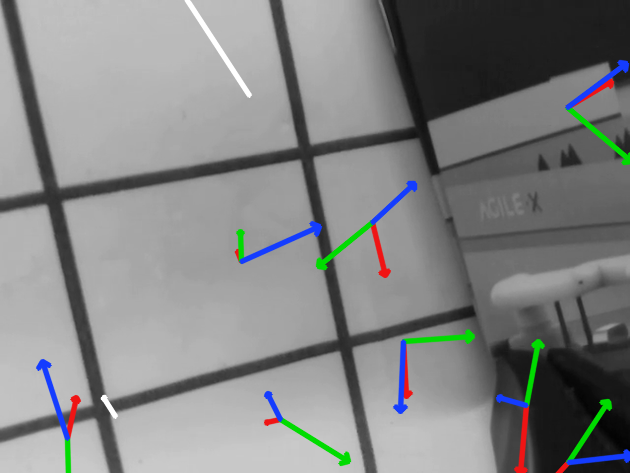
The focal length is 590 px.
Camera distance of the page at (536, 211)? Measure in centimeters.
Its depth is about 16 centimetres.

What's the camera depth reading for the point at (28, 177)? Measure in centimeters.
Depth: 14 centimetres.

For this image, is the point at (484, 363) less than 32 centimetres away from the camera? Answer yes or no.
yes

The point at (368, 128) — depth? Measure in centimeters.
Approximately 16 centimetres.

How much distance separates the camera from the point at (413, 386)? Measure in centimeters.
Maybe 17 centimetres.

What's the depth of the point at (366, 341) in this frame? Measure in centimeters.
Approximately 16 centimetres.

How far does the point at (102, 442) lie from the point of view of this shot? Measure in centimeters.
Roughly 15 centimetres from the viewpoint.

